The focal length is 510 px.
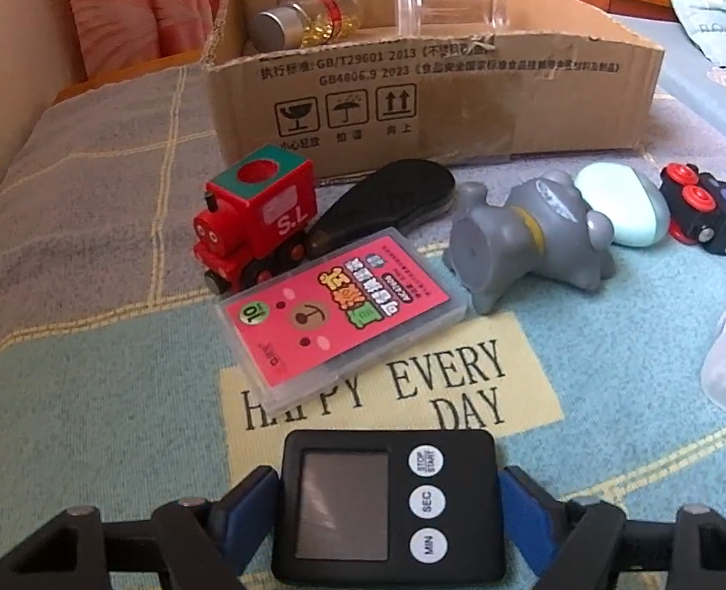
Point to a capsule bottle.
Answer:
(307,23)

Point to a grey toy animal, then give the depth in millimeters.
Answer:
[533,239], 190 millimeters

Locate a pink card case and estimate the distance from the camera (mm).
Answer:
[341,307], 197 mm

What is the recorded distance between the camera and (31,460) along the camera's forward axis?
0.164 meters

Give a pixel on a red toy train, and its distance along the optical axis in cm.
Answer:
(252, 218), 18.9 cm

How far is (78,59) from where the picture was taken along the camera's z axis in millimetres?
507

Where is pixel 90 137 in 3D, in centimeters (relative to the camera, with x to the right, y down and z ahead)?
(-20.1, -12.1, 32.7)

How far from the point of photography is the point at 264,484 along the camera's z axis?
13.1cm

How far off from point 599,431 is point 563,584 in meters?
0.116

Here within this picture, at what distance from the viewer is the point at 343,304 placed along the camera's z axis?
0.651 feet

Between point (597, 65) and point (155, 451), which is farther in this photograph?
point (597, 65)

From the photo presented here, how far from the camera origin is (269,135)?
0.780ft

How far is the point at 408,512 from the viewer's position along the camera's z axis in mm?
140

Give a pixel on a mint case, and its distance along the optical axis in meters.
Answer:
[622,204], 0.226 meters

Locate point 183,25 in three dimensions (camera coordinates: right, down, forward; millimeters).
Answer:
(-210, -318, 509)

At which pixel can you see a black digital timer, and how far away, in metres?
(369, 506), 0.142 metres

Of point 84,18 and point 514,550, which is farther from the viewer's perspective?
point 84,18

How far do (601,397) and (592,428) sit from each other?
1.5 centimetres

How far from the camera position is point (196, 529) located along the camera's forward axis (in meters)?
0.086

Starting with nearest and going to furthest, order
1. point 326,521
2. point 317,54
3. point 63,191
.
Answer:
point 326,521 → point 317,54 → point 63,191

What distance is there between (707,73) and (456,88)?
0.864m

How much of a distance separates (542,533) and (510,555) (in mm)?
41

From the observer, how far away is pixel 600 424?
6.63 inches
